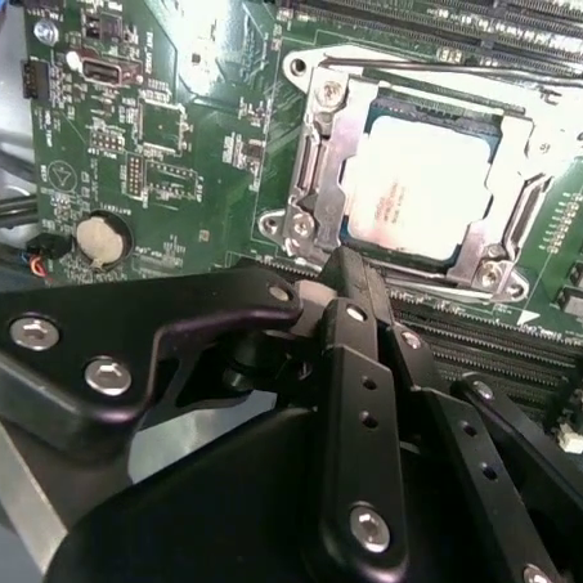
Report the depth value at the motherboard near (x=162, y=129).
Approximately 7.2 inches.

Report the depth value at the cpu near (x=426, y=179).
Approximately 6.6 inches.

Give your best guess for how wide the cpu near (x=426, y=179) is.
I'd say 1.9 inches.

